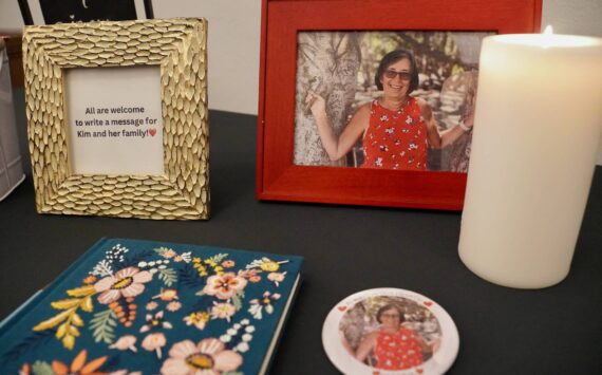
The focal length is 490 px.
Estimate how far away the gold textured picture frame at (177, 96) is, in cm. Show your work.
Edge pixels: (115, 21), (115, 216)
Actual span ≈ 21.5 cm
Span in pixels = 216 - 21 = 195 px
Depth = focal length × actual span / span in pixels = 490 × 21.5 / 195 = 54.0 cm
